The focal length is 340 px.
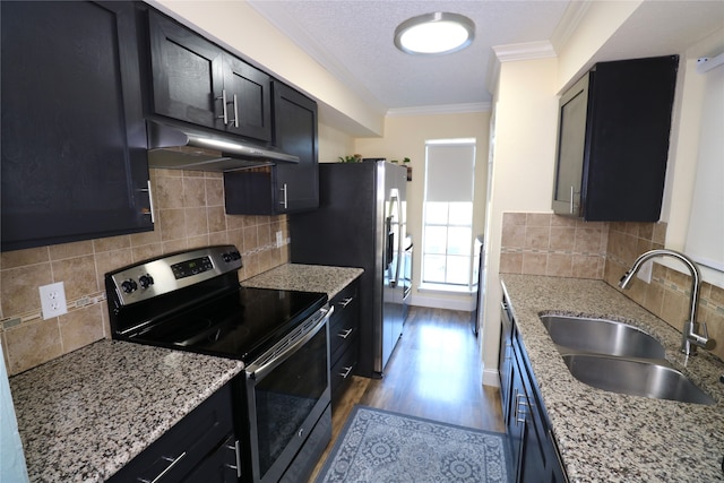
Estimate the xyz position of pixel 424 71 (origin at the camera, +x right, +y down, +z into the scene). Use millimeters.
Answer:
(499, -1349, 2703)

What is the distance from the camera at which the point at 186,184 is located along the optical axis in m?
1.81

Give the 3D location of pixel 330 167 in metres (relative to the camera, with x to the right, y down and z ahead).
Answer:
(-0.24, -0.57, 2.64)

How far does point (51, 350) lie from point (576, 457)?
1.68m

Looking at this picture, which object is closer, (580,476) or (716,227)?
(580,476)

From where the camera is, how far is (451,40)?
1823 mm

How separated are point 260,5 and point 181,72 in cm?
63

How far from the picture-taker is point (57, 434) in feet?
2.83

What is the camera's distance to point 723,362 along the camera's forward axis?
122 centimetres

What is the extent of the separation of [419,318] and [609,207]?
2.62 m

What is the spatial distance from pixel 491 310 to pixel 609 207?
113 centimetres

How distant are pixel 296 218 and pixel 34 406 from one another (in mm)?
1952

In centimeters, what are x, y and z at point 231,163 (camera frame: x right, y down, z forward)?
(-65, -39, 170)

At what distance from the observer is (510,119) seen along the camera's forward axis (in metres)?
2.34

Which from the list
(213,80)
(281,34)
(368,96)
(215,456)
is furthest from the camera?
(368,96)

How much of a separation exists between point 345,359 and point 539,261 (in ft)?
5.09

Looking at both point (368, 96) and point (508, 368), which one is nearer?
point (508, 368)

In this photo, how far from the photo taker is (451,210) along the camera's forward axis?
4.18m

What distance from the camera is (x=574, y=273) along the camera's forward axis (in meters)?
2.37

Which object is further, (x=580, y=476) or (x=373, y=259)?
(x=373, y=259)

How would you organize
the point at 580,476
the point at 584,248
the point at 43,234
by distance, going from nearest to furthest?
the point at 580,476, the point at 43,234, the point at 584,248

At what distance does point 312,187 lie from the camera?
2473 millimetres

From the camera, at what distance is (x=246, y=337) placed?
55.9 inches
